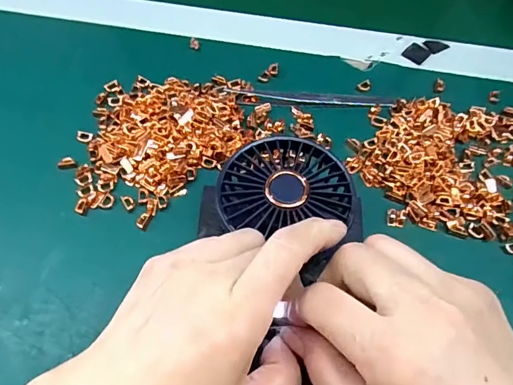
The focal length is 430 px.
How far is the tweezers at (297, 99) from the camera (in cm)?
37.0
